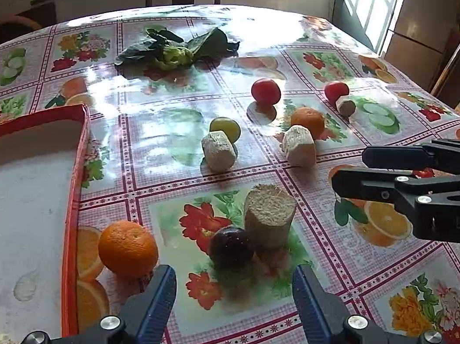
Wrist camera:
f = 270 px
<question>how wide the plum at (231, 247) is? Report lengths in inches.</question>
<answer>It measures about 1.0 in.</answer>
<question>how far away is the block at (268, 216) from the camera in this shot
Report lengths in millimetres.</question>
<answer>Somewhere near 162 mm.</answer>
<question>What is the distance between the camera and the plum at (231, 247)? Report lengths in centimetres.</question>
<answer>It's roughly 15.3 cm from the lens.</answer>
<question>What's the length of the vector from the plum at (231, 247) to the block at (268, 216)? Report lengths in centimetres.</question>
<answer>The distance is about 3.0 cm.</answer>
